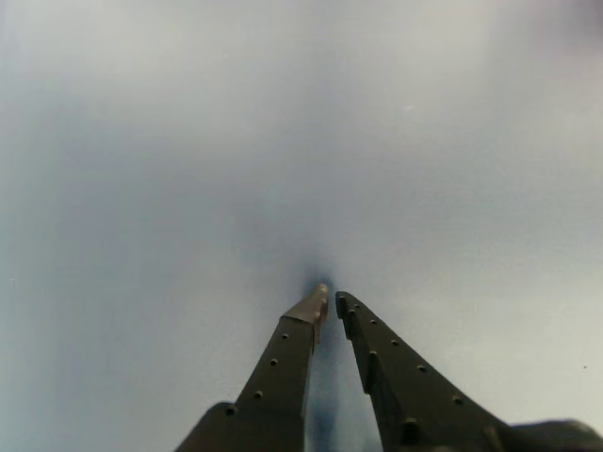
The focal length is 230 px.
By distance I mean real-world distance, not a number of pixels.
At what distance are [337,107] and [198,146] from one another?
84mm

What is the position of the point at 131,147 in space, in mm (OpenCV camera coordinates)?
(-97, -46, 137)

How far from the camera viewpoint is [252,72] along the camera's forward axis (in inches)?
5.44

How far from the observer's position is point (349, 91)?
0.134 meters

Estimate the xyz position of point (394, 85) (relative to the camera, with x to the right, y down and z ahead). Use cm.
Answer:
(5.7, -8.1, 13.3)

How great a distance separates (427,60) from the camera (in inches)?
5.26

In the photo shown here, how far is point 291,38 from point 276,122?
0.179 feet

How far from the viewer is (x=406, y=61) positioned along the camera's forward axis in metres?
0.134

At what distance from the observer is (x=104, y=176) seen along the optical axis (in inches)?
5.35

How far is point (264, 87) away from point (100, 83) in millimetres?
103

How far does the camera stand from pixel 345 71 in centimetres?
13.5

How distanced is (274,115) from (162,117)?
6.7 cm

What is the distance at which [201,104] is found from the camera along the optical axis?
0.137 m

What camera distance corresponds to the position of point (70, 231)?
0.439 feet

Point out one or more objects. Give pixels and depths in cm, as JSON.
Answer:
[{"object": "mat", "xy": [284, 141], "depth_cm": 13.2}]
